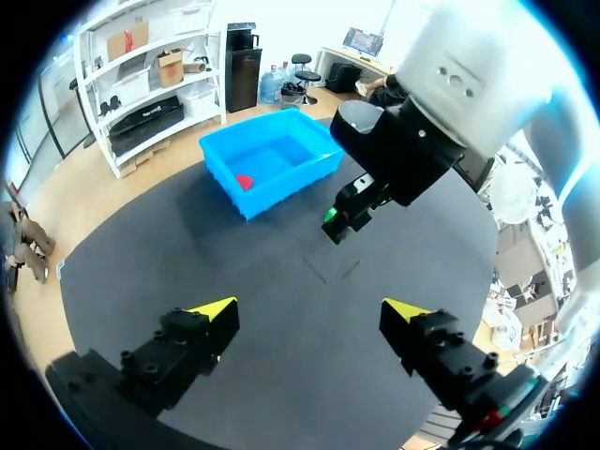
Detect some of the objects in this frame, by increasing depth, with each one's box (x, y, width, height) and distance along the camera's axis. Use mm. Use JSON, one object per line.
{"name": "red object", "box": [235, 175, 18, 16], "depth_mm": 299}
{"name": "blue plastic bin", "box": [200, 110, 143, 110], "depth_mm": 398}
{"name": "white storage box", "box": [177, 82, 39, 35], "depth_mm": 1142}
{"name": "white metal shelf", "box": [114, 105, 107, 61], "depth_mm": 1372}
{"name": "large water bottle", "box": [259, 65, 25, 39], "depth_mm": 1614}
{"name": "black stool", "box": [292, 53, 30, 51], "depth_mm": 1669}

